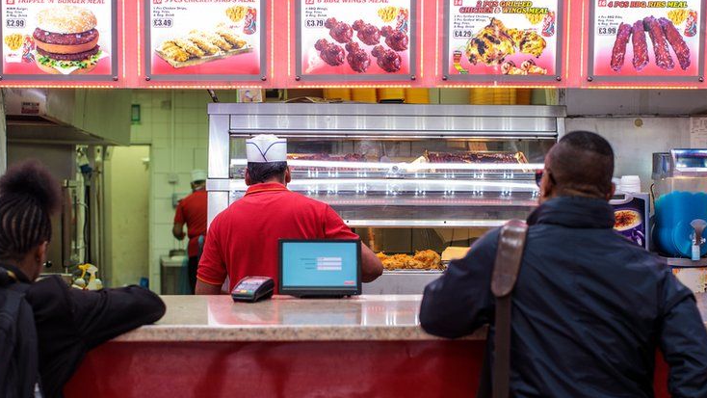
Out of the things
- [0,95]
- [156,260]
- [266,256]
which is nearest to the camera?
[266,256]

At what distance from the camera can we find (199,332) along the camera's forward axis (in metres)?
2.12

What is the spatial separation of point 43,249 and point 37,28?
2.00m

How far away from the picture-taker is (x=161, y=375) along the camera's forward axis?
2189mm

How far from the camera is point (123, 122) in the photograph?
8.03m

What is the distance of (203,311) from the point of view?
7.74 feet

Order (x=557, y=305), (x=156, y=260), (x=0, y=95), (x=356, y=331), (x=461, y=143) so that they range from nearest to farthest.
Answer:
(x=557, y=305) → (x=356, y=331) → (x=0, y=95) → (x=461, y=143) → (x=156, y=260)

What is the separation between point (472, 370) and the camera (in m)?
2.25

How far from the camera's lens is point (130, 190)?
32.2 feet

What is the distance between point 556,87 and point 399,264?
136 cm

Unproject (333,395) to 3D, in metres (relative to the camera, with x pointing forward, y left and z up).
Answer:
(2.23, 0.06, -0.58)

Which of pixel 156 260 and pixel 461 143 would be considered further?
pixel 156 260

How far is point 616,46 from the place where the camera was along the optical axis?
368cm

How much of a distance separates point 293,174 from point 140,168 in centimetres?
580

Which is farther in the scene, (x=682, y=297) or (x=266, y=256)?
(x=266, y=256)

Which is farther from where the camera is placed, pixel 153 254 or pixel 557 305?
pixel 153 254

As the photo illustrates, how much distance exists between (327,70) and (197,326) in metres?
1.77

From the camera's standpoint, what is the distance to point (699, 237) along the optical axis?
4.03 m

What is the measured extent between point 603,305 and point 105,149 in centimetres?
805

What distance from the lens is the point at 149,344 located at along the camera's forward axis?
7.14 feet

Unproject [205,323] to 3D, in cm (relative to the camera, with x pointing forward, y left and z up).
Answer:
(217, 43, -36)

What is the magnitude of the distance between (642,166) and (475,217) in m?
1.06

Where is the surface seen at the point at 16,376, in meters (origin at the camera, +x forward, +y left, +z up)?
(1.69, 0.76, -0.40)
